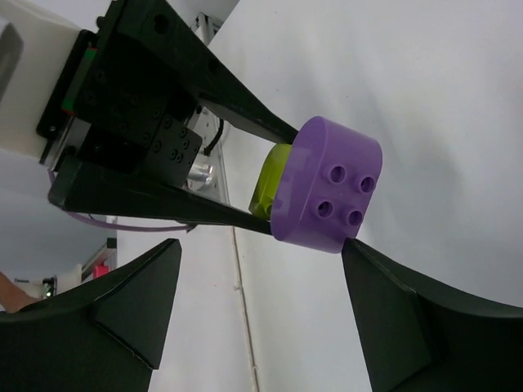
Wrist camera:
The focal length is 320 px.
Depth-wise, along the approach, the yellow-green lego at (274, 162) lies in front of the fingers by 5.8 cm.
